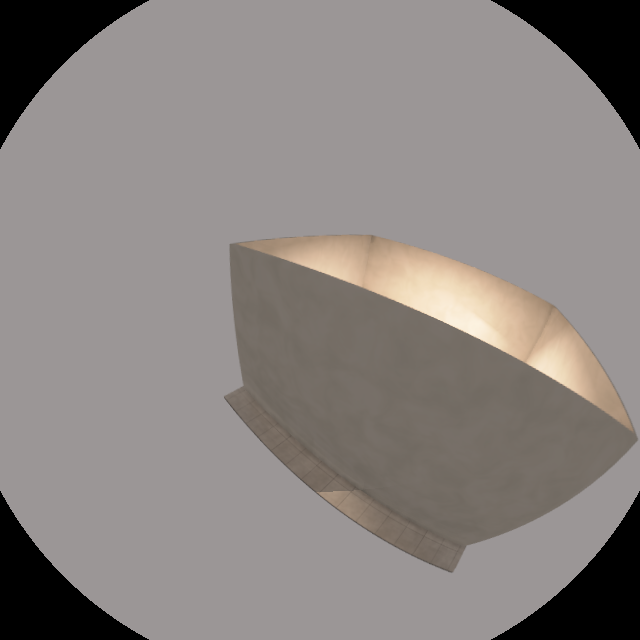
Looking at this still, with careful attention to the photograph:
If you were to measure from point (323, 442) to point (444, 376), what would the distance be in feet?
5.890

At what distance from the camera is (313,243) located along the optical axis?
339.0cm

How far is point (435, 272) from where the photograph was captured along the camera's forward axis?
12.885ft

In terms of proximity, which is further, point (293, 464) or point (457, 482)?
point (293, 464)

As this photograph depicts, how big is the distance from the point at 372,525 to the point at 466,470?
1.528 metres

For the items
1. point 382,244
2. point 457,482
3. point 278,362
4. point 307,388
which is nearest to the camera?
point 457,482

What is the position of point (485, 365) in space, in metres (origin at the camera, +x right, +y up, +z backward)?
(0.909, -0.250, -0.943)

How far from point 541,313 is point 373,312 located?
3.960 meters

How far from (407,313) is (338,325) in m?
0.553

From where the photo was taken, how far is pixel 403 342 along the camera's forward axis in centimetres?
127.9

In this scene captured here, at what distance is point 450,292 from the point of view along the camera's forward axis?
3.831 meters

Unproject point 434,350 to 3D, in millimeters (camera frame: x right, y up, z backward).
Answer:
(668, -178, -1147)

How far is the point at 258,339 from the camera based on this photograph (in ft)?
8.361

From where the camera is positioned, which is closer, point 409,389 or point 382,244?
point 409,389

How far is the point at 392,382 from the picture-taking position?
1.423 m

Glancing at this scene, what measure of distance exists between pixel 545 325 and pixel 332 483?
4.536 metres

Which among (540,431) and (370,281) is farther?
(370,281)

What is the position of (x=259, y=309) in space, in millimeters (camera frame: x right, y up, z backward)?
(-657, 114, -2312)

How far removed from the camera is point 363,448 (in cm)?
187.2

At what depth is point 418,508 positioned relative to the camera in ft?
5.235

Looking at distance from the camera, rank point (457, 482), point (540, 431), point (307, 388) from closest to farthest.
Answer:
point (540, 431) < point (457, 482) < point (307, 388)

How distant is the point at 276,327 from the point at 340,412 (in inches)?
41.28

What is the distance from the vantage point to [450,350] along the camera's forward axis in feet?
3.532
